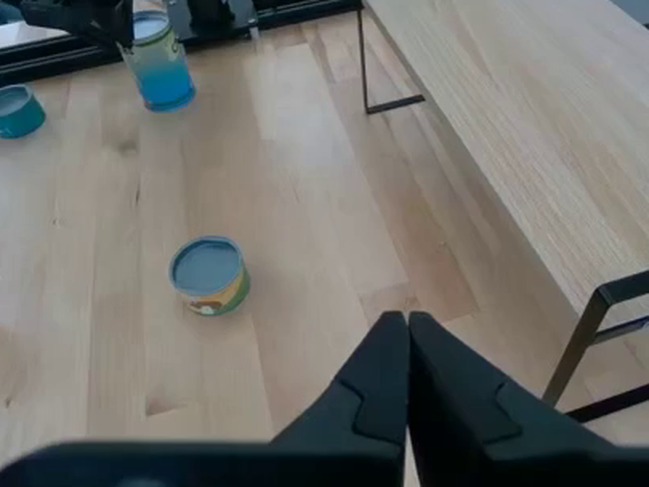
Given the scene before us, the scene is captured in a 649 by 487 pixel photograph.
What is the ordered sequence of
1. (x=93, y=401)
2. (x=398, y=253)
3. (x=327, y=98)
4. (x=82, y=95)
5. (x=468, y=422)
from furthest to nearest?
1. (x=82, y=95)
2. (x=327, y=98)
3. (x=398, y=253)
4. (x=93, y=401)
5. (x=468, y=422)

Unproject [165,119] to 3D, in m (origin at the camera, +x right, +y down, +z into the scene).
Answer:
(-0.197, -0.155, 0.654)

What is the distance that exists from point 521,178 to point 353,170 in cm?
25.7

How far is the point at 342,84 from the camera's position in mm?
662

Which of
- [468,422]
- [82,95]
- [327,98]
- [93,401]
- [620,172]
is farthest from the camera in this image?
[82,95]

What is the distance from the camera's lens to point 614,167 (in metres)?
0.317

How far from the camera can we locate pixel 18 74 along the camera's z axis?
744 mm

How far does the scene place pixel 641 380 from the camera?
37.8 cm

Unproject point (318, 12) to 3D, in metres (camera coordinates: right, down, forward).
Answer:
(-0.009, -0.347, 0.772)

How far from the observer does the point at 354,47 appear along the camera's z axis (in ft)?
2.337

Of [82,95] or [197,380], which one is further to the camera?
[82,95]

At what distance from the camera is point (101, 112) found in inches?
26.72

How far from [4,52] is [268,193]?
1.664 feet

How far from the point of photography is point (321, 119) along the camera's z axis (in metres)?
0.619

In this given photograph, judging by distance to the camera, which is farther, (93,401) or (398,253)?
(398,253)

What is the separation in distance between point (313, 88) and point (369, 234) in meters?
0.255

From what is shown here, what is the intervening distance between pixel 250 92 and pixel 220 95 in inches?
1.59

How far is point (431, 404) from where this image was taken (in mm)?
79

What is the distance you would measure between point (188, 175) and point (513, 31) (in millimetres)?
364

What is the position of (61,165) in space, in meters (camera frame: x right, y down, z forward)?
(-0.308, -0.091, 0.620)

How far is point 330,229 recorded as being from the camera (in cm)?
50.9

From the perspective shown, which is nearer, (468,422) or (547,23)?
(468,422)

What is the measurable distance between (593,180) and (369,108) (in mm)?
349
